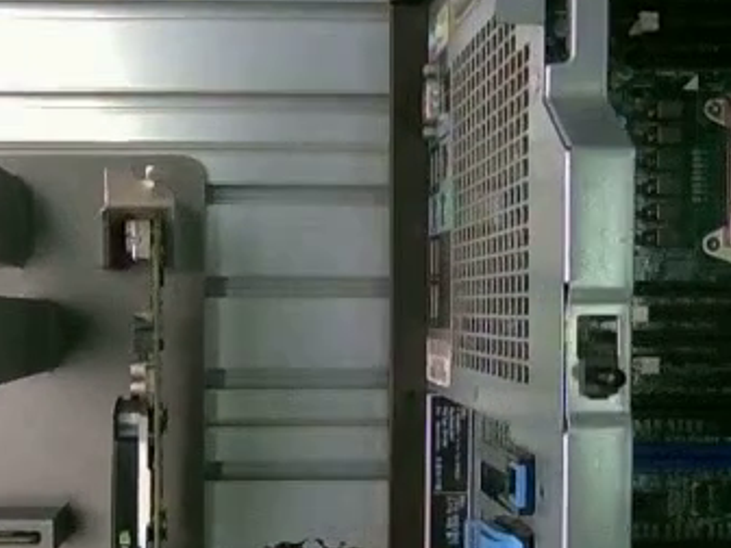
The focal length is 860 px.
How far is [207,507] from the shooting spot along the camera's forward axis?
0.364 m

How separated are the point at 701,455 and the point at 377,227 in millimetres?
164

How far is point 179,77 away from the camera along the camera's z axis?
36.8cm

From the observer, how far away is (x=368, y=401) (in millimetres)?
373

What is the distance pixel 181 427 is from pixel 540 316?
18.7cm

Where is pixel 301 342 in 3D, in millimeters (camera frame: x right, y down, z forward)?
(-28, 30, 371)

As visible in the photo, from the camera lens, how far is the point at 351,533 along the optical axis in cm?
37.1

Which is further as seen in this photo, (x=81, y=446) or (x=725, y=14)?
(x=725, y=14)

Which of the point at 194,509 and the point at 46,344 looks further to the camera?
the point at 194,509

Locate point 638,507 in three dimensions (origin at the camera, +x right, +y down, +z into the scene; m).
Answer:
(0.114, 0.098, 0.368)

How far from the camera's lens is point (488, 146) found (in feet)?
0.920

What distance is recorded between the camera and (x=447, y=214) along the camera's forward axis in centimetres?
33.1

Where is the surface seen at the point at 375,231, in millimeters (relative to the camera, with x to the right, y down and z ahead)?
(3, -18, 376)

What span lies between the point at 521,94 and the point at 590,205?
0.161 ft

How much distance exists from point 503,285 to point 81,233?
0.187 metres

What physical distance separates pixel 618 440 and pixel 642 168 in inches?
7.43

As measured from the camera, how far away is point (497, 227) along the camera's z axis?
26.9 centimetres

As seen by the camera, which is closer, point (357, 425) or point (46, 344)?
point (46, 344)

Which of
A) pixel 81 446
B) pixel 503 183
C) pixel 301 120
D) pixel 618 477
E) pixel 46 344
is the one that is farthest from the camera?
pixel 301 120

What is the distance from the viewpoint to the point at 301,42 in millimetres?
375

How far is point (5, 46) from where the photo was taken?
1.178ft

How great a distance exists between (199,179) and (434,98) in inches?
4.03

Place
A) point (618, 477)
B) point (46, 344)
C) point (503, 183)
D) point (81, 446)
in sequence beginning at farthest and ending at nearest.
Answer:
point (81, 446) > point (46, 344) > point (503, 183) > point (618, 477)
